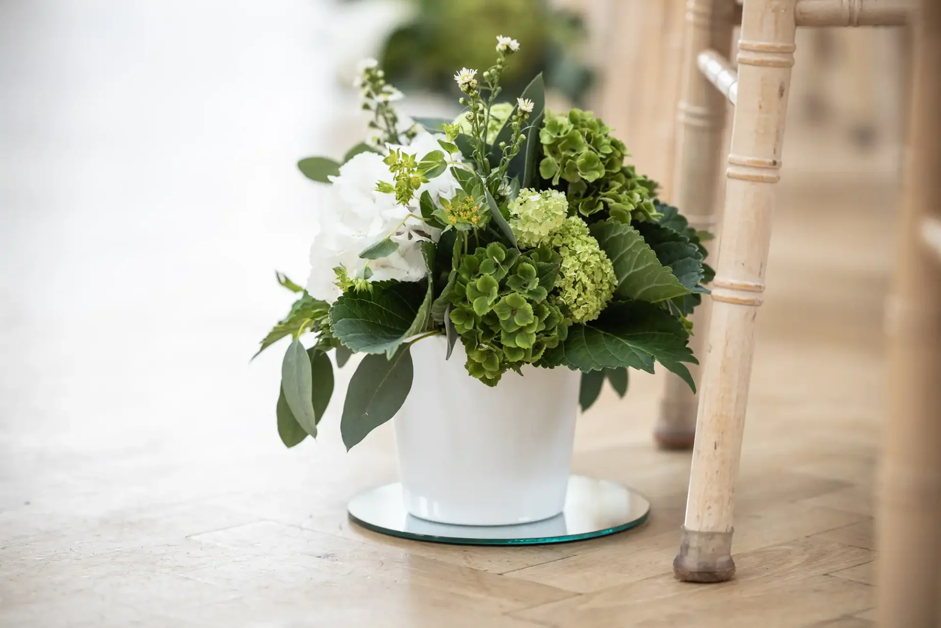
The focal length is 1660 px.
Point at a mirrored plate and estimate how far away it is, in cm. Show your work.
Position in the image: (557, 529)
Edge pixels: (354, 521), (647, 512)
Size in the image = sqrt((647 - 354)^2 + (521 - 512)^2) = 293 px
Physical size: about 20.9 cm
Depth = focal length * physical size / size in the image = 1660 * 20.9 / 293 = 118.4 cm
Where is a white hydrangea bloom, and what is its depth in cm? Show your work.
Position in the image: (373, 221)
Edge pixels: (314, 297), (440, 135)
Size in the image = sqrt((440 - 314)^2 + (297 - 135)^2) = 205 px
Physical size: about 13.6 cm
Depth = focal length * physical size / size in the image = 1660 * 13.6 / 205 = 110.1 cm
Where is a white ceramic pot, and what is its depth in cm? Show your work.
Position in the image: (484, 441)
Edge pixels: (394, 419), (569, 462)
Size in the image = sqrt((569 - 394)^2 + (462 - 419)^2) = 180 px
Physical size: about 12.3 cm
Depth = focal length * physical size / size in the image = 1660 * 12.3 / 180 = 113.4 cm
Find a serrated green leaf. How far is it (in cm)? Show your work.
Position in the image: (627, 341)
Edge pixels: (546, 350), (687, 339)
Size in the image = sqrt((687 - 546)^2 + (350 - 339)^2) = 141 px
Physical size: about 9.4 cm
Depth = focal length * physical size / size in the image = 1660 * 9.4 / 141 = 110.7 cm
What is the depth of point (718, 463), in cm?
105.3
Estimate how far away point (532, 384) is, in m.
1.119
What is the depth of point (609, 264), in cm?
110.7
